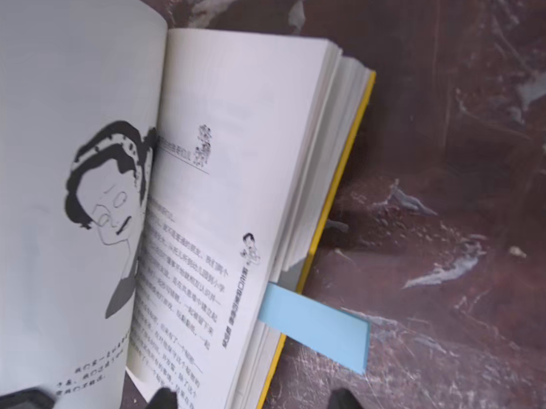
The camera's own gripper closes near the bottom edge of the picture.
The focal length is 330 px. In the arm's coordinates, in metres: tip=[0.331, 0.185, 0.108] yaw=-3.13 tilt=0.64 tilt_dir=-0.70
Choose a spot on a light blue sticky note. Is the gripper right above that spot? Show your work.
Light blue sticky note: at (315, 327)
Spot straight below the gripper: (314, 336)
Gap right in the picture ≈ 0.000 m
Gap up in the picture ≈ 0.004 m
Picture right, in the arm's axes = (cos(yaw), sin(yaw)) = (cos(-3.13), sin(-3.13)) = (-1.000, -0.012)
Picture up, in the arm's axes = (-sin(yaw), cos(yaw)) = (0.012, -1.000)
Move = gap right * picture right + gap up * picture up = 0.000 * (-1.000, -0.012) + 0.004 * (0.012, -1.000) = (0.000, -0.004) m
Goal = tip + move = (0.331, 0.185) + (0.000, -0.004) = (0.331, 0.181) m
Length of the move = sqrt(0.000^2 + (-0.004)^2) = 0.004 m
Lined up (within 0.02 m)? 0.004 < 0.02, so yes
